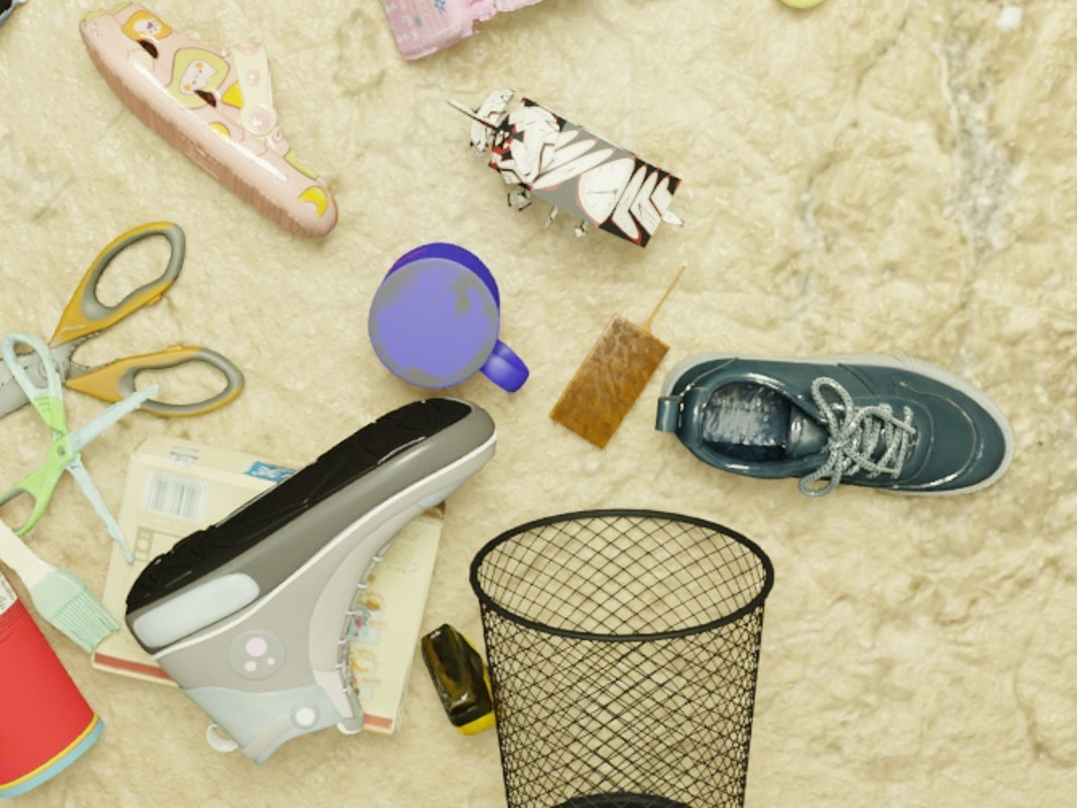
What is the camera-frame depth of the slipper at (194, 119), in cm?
91.7
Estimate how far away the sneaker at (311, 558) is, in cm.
90.9
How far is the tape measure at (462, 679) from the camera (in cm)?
98.1
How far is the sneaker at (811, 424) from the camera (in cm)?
93.1
